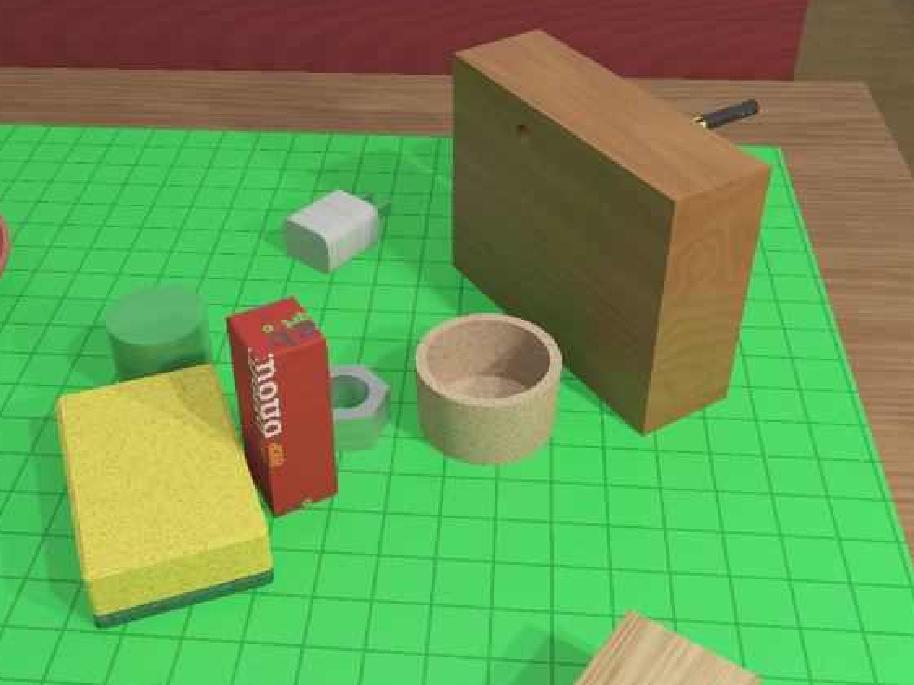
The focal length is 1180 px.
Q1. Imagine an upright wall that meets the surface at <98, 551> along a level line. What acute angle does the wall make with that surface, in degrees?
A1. 90

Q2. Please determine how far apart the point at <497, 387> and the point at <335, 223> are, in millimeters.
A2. 119

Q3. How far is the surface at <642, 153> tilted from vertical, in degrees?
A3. 90

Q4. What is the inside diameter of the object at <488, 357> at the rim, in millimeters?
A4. 48

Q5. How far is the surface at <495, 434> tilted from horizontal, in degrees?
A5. 88

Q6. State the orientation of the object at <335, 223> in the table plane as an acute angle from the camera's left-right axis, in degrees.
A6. 50

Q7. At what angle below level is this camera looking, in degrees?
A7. 39

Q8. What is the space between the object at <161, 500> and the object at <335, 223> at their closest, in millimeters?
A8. 102

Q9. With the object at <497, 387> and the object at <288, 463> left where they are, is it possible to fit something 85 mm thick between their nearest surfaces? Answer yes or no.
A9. No

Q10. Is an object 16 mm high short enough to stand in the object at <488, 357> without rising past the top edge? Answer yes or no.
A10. Yes

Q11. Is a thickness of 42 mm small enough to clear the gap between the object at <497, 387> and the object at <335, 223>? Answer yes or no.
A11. Yes

